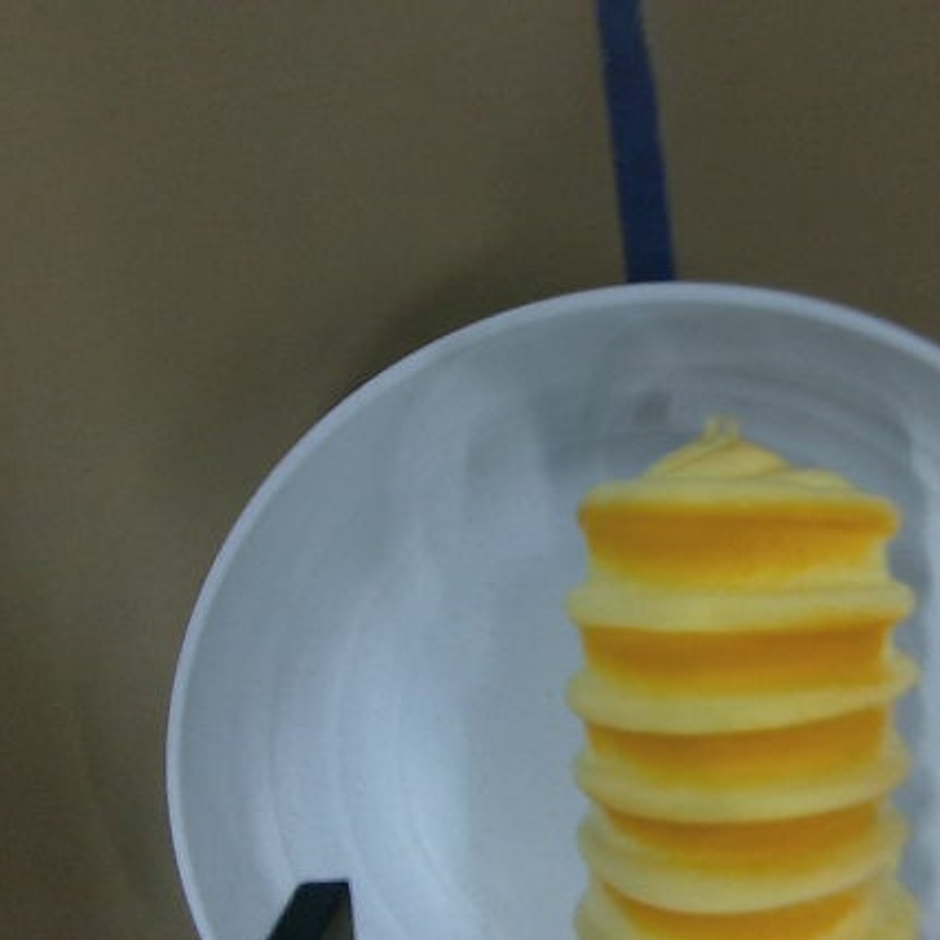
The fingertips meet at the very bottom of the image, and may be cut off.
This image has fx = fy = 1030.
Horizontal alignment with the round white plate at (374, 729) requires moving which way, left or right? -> Left
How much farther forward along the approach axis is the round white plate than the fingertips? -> 2.6 inches
